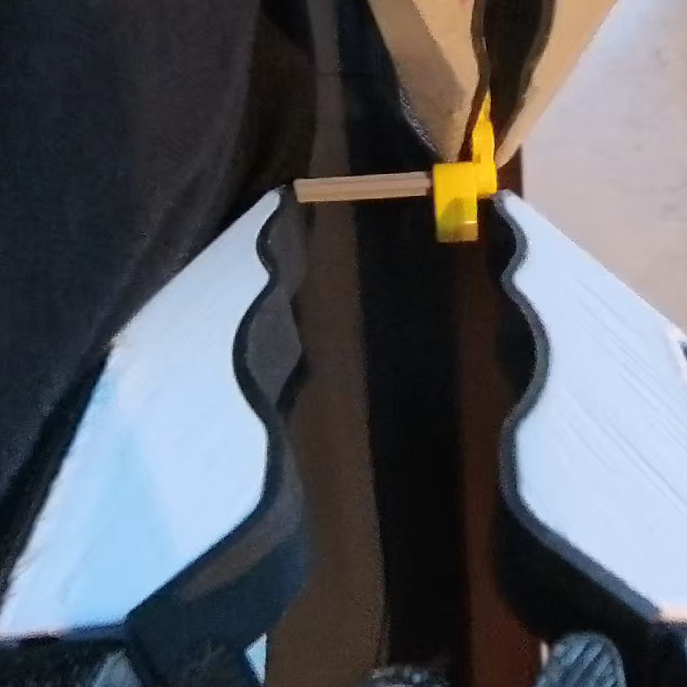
How far apart, point to point, are the surface at 389,627 and the surface at 192,605? Answer: 18.3 centimeters
How far apart, point to point, are the surface at 82,314 and the surface at 314,195? Answer: 7.0 centimeters
How far apart, point to point, are the surface at 287,672 and the surface at 596,102? Answer: 19.1 centimeters
I want the one farther from the camera, the surface at 389,627 or the surface at 314,195. Answer: the surface at 389,627
What depth does the camera see the surface at 287,672 at? Answer: 23.1 centimeters
Work out whether the surface at 596,102 or the surface at 192,605 is the more distant one. Answer: the surface at 596,102
How far back from the lens is the surface at 359,264? Answer: 16.0 centimeters
